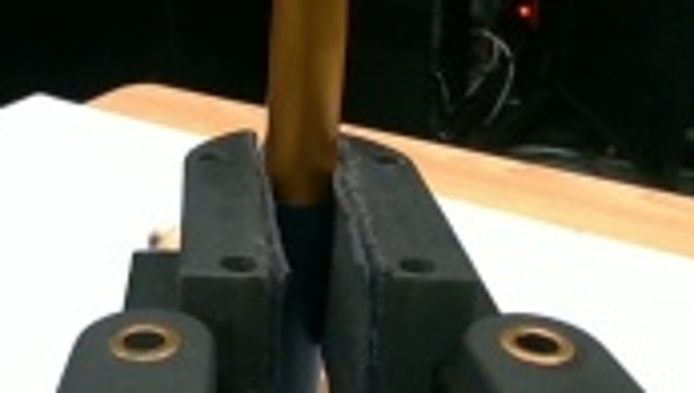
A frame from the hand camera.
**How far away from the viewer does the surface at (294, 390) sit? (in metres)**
About 0.107 m from the camera.

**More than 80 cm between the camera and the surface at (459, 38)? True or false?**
true

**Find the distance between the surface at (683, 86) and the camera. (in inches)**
65.2 in or so.

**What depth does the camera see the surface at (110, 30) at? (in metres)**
Estimated at 1.524 m.

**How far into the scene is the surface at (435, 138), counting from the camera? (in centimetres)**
Looks like 182.6 cm.

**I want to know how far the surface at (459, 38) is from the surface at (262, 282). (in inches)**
My estimate is 74.7 in.

